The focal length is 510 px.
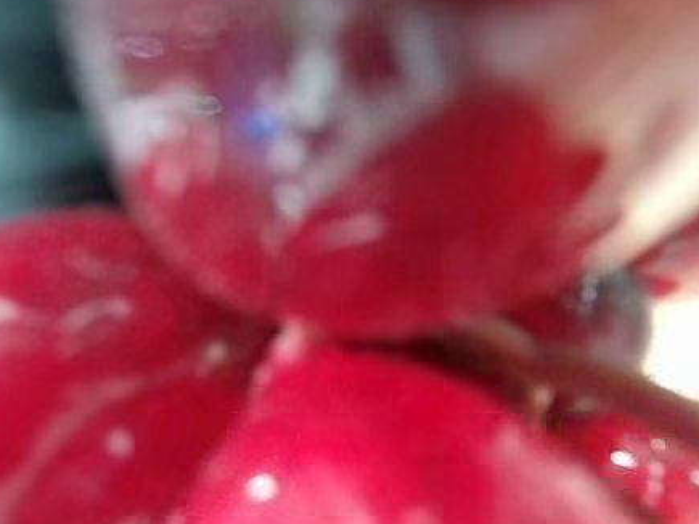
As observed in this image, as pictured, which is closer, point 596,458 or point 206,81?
point 206,81

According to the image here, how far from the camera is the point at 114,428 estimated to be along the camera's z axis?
0.055 metres

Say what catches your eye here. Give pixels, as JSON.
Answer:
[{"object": "grapes", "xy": [357, 383]}]

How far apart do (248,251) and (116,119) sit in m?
0.019

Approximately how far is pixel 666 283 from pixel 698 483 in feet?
0.114

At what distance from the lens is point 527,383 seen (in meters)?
0.065

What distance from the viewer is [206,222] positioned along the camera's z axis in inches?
2.22

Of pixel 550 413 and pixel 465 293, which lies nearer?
pixel 465 293

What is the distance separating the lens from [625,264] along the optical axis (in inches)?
2.98

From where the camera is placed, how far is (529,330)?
7.1cm

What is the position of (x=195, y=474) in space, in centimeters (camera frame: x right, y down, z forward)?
(-1.9, 2.7, 6.1)

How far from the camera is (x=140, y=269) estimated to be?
2.35 inches

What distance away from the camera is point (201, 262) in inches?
2.35

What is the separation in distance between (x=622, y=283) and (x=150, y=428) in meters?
0.070

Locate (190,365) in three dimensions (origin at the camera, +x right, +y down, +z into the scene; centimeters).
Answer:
(-2.0, 1.3, 6.1)

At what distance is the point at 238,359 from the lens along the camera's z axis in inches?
2.54
